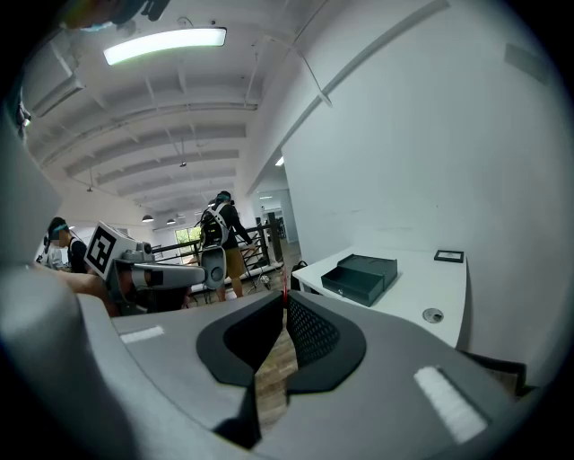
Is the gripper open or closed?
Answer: It looks open
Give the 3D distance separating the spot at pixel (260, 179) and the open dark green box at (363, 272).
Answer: Approx. 3.04 meters
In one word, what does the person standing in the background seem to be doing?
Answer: Working
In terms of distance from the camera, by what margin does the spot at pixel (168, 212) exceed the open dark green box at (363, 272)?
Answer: Approx. 3.88 meters
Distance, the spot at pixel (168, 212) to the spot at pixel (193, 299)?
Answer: Approx. 4.37 meters
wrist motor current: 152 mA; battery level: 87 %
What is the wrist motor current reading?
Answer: 152 mA
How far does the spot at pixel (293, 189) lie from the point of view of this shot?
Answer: Approx. 1.72 meters
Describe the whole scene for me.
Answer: A gripper with dark, textured fingers is in the foreground of a bright indoor room with white walls and a beamed ceiling. To the right, a dark green box sits on a white table against the wall. Further back on the left are two people, one standing with a backpack-like pack on.
